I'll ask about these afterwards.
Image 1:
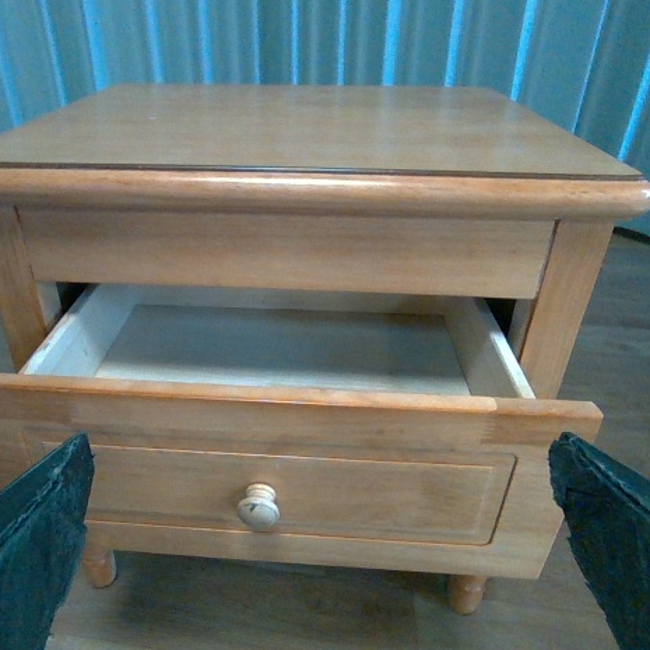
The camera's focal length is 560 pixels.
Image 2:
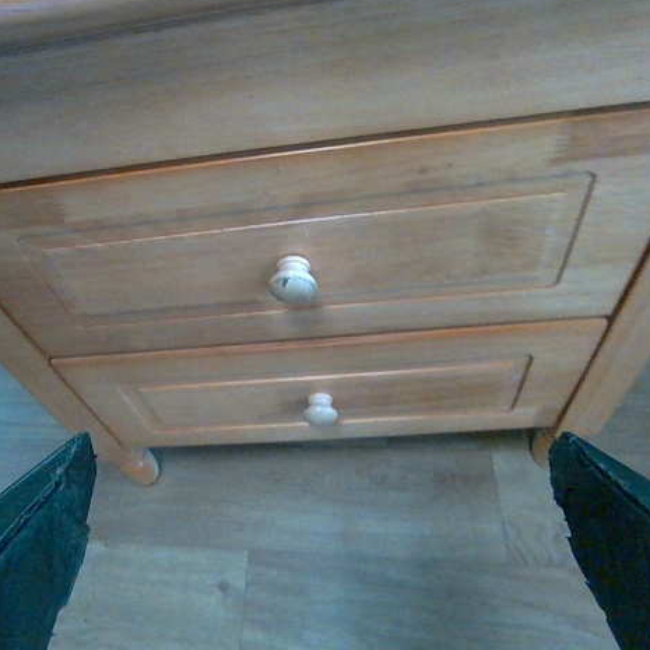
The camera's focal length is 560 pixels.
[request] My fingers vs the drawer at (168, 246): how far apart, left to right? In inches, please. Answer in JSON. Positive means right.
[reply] {"right_in": -2.4}
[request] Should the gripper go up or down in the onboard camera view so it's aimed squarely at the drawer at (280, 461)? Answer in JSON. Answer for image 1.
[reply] {"answer": "down"}
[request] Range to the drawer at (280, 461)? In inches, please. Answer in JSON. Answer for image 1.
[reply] {"answer_in": 13.0}
